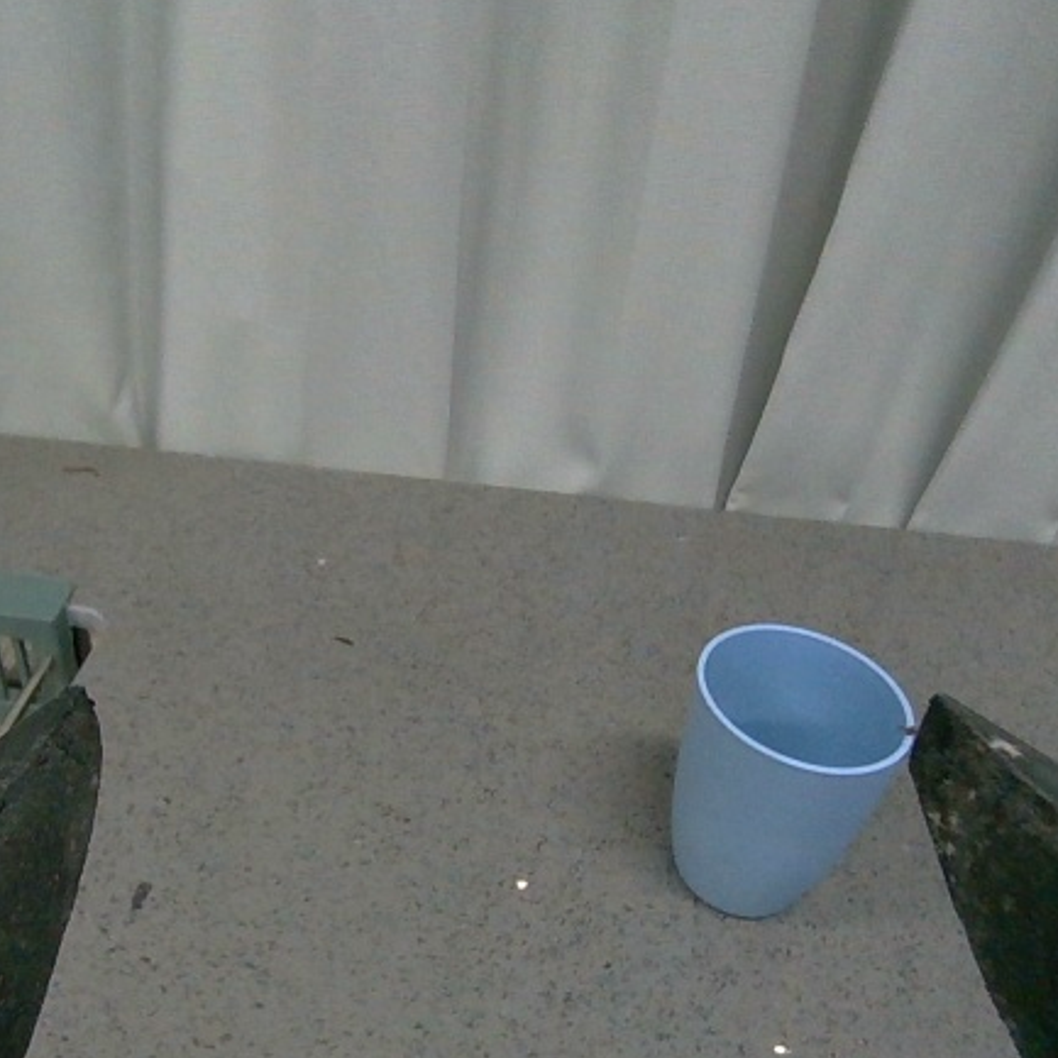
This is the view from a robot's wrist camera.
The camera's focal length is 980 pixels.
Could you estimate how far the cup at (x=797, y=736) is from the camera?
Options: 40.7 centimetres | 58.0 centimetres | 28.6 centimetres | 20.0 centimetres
40.7 centimetres
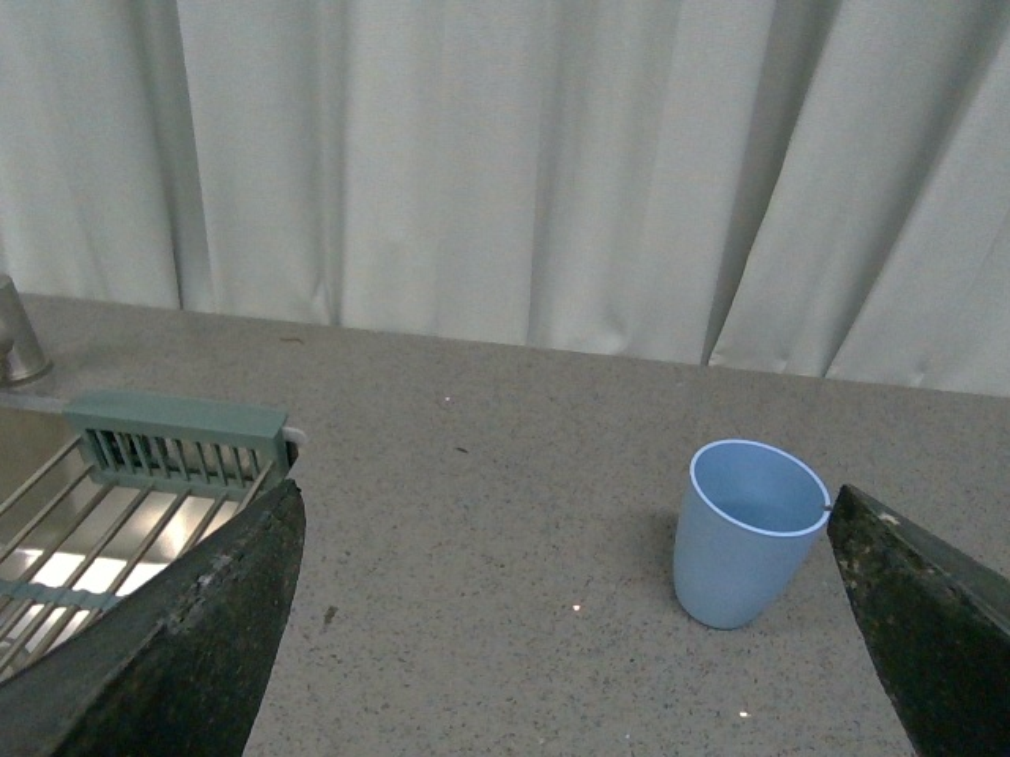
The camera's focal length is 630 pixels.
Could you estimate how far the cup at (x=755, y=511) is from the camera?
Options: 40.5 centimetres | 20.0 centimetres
40.5 centimetres
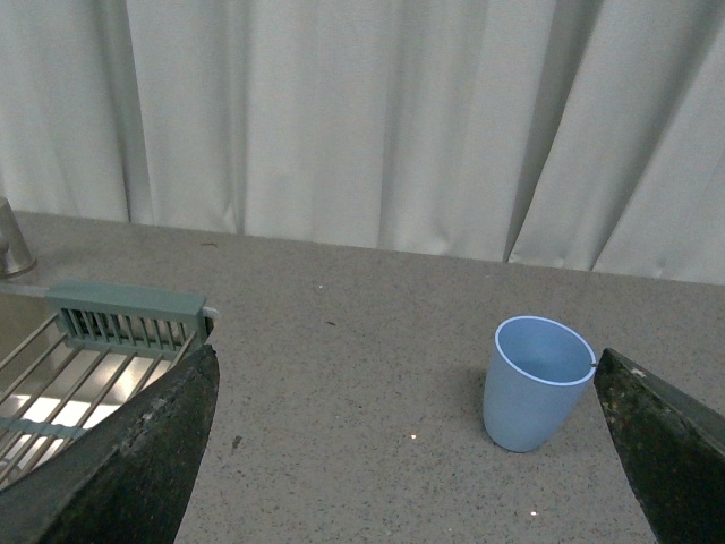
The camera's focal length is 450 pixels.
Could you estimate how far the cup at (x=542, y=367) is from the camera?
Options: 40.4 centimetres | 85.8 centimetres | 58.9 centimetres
40.4 centimetres
